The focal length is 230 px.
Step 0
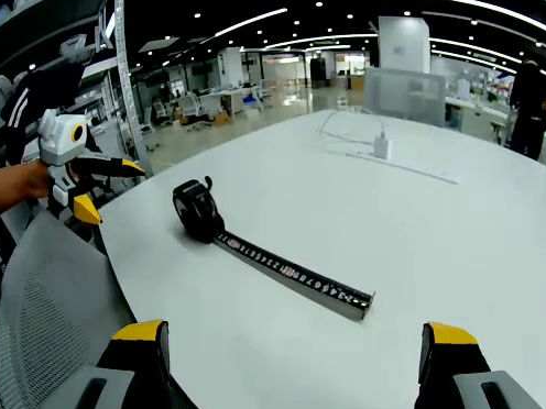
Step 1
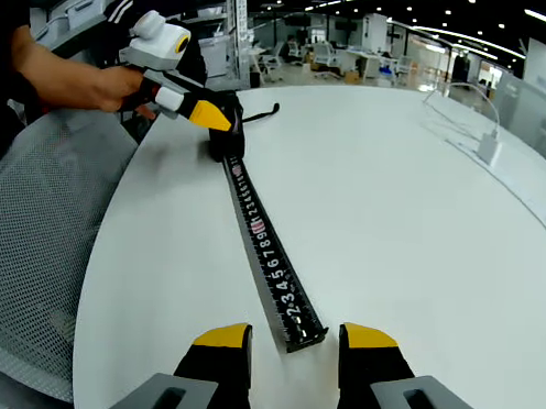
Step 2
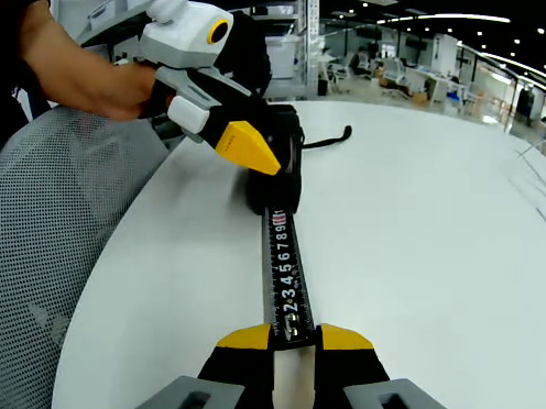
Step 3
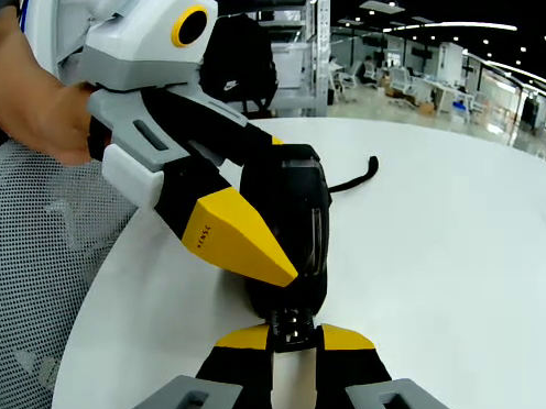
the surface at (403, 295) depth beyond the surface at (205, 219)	5 cm
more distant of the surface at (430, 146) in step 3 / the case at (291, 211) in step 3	The surface at (430, 146) in step 3
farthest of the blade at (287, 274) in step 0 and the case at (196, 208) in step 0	The case
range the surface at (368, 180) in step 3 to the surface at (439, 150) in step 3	21 cm
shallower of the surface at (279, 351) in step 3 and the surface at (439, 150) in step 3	The surface at (279, 351) in step 3
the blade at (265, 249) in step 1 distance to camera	17 cm
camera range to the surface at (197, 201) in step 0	32 cm
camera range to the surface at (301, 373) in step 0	17 cm
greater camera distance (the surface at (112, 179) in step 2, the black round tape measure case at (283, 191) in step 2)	The surface at (112, 179) in step 2
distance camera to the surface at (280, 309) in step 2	12 cm
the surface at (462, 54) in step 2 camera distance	298 cm
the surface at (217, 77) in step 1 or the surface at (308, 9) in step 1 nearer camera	The surface at (217, 77) in step 1
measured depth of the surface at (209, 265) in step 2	17 cm
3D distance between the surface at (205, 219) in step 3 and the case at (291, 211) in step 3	4 cm
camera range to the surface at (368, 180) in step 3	25 cm
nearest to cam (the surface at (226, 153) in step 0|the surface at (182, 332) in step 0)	The surface at (182, 332) in step 0
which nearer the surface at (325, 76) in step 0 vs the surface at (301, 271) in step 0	The surface at (301, 271) in step 0
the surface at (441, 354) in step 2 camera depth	10 cm
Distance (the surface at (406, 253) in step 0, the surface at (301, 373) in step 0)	20 cm
